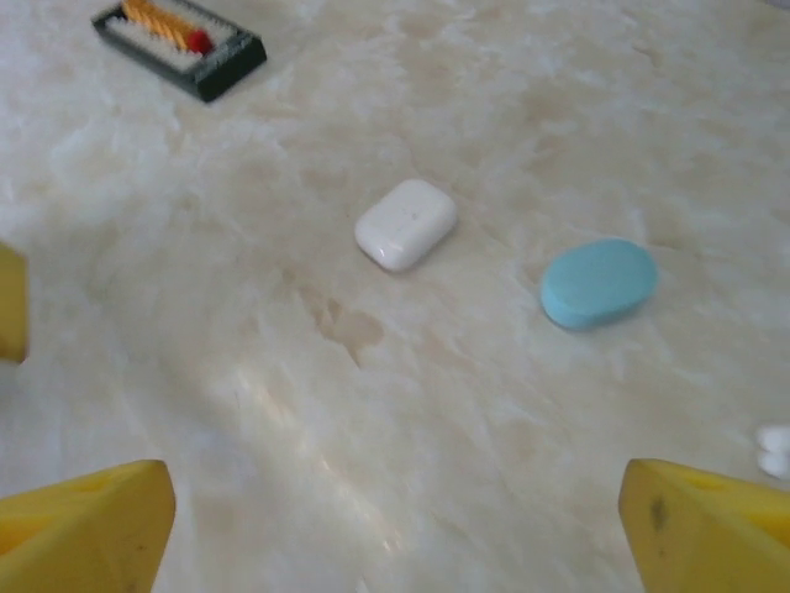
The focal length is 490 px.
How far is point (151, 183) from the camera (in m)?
0.336
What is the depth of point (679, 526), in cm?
7.7
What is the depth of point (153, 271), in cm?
30.1
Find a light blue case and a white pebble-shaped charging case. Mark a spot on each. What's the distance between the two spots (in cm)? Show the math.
Light blue case: pixel (599, 281), depth ≈ 25.0 cm
White pebble-shaped charging case: pixel (415, 215), depth ≈ 28.2 cm
Offset across the image ≈ 10.1 cm
Depth offset = 28.2 − 25.0 = 3.2 cm
Straight-line distance = √(offset across the image² + depth offset²) = √(10.1² + 3.2²) = 10.6 cm
